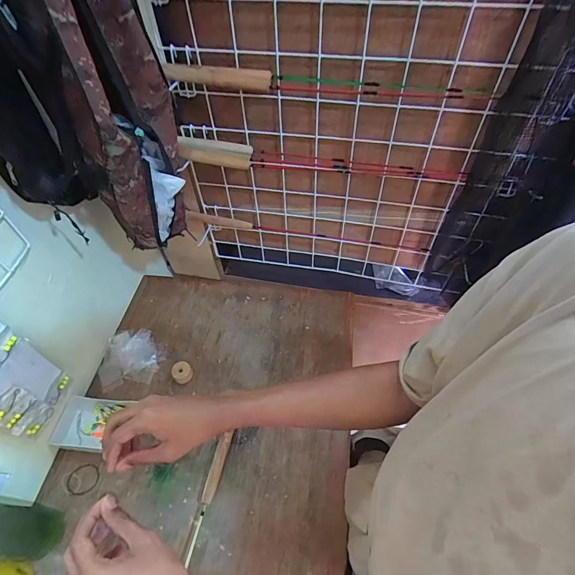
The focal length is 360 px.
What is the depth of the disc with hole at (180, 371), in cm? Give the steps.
Edges: (182, 360), (182, 385)
Actual size ≈ 4.6 cm
Apparent size = 385 - 360 = 25 px
Distance from the camera = focal length · actual size / apparent size = 360 · 4.6 / 25 = 66.2 cm
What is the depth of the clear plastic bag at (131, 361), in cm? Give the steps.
Edges: (102, 359), (165, 359)
Actual size ≈ 12.2 cm
Apparent size = 165 - 102 = 63 px
Distance from the camera = focal length · actual size / apparent size = 360 · 12.2 / 63 = 69.7 cm
